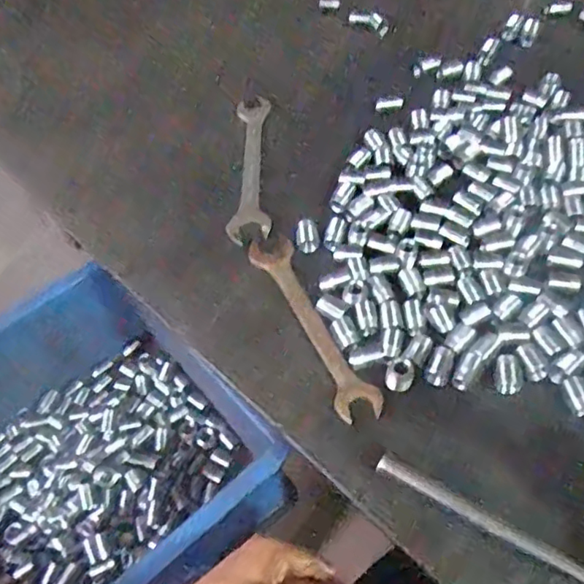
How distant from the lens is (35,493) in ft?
1.921

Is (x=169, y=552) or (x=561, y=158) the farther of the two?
(x=561, y=158)

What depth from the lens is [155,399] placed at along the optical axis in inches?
25.73

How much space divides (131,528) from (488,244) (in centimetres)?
41.2

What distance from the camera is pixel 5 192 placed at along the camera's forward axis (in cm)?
52.7

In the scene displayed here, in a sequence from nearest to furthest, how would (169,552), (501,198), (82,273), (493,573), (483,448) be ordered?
(493,573) → (483,448) → (169,552) → (501,198) → (82,273)

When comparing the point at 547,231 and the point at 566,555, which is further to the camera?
the point at 547,231

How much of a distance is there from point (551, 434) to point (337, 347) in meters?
0.155

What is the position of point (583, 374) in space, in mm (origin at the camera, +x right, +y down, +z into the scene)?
(202, 57, 401)

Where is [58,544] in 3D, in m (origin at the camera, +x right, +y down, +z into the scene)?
(-0.217, 0.235, 0.539)

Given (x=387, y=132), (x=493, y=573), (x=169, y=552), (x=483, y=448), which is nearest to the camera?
(x=493, y=573)

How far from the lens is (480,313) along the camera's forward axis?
432 mm

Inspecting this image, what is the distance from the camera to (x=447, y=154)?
0.526 m

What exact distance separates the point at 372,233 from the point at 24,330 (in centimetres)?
38.7

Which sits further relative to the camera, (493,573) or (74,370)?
(74,370)

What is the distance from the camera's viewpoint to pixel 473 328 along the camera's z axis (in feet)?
1.393

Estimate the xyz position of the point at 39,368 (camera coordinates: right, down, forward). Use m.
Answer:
(-0.282, 0.085, 0.647)

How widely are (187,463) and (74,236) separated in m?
0.262

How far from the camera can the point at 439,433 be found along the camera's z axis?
39.2 cm

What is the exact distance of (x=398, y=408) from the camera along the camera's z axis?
1.321 feet

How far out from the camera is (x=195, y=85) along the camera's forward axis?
1.936 feet

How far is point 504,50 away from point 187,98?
0.335 m

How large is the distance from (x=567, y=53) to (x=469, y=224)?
26.4 centimetres
